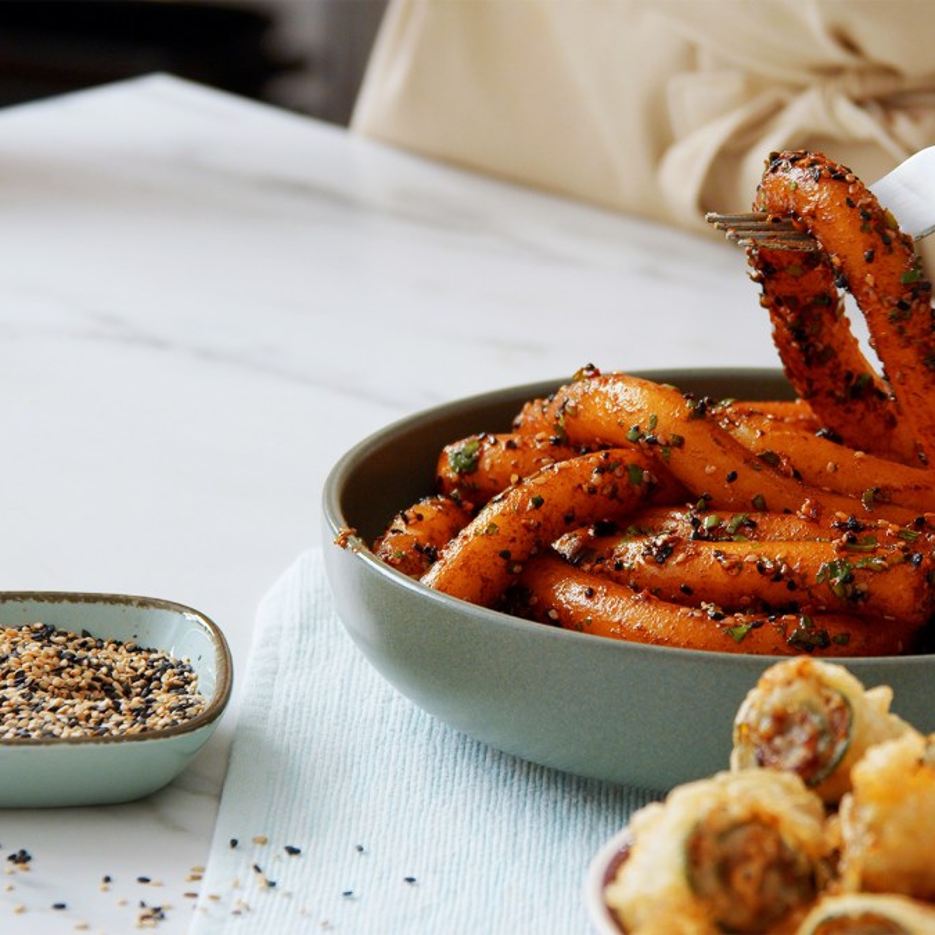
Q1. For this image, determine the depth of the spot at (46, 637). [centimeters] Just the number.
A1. 65.5

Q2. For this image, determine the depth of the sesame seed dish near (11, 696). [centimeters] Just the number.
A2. 62.5

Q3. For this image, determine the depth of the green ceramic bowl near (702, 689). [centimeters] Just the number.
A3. 57.0

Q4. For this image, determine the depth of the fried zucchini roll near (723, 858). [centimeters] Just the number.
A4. 47.4

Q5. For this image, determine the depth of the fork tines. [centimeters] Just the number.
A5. 63.9

